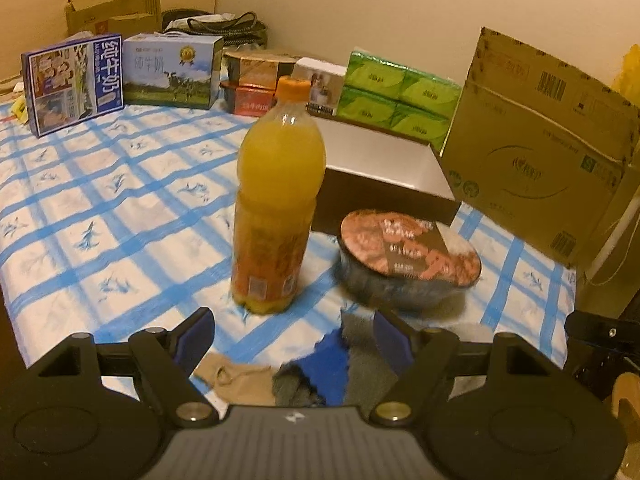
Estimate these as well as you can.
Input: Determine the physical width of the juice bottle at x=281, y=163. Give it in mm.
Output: About 79 millimeters, judging by the image.
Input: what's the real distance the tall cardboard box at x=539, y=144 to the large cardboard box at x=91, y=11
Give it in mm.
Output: Around 1621 millimeters, point to point.
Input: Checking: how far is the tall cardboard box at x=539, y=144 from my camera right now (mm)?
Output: Somewhere near 554 millimeters.
